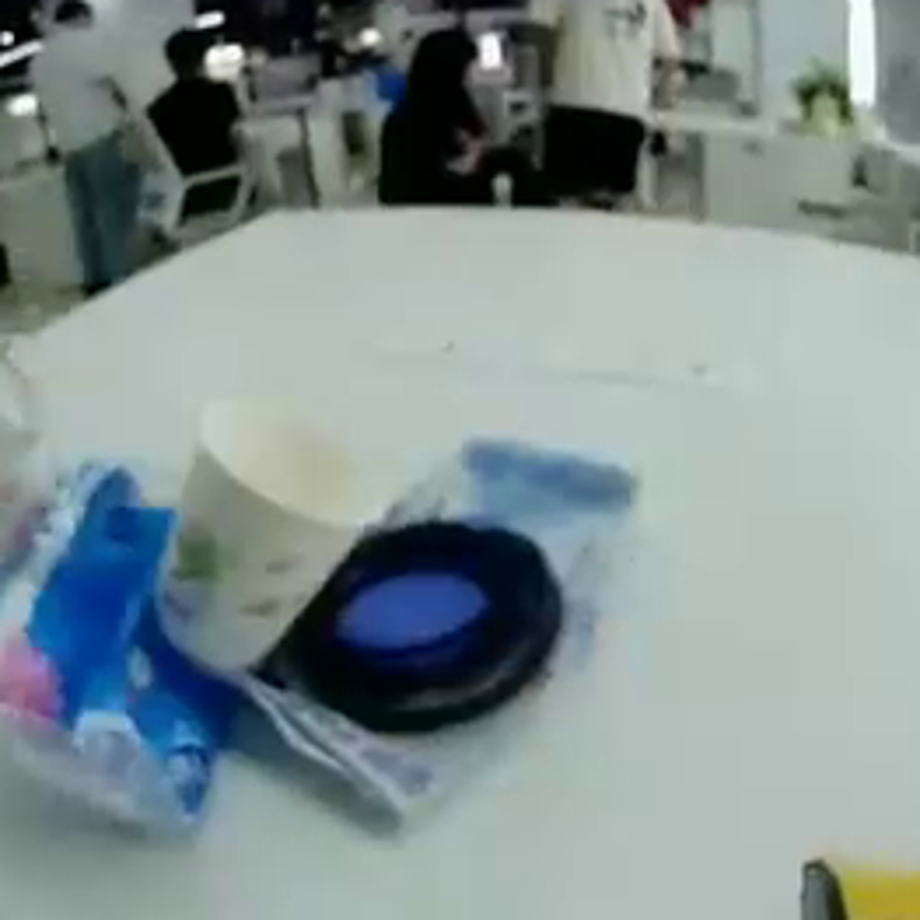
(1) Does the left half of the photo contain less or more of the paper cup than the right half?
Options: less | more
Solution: more
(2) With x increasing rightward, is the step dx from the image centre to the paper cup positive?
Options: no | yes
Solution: no
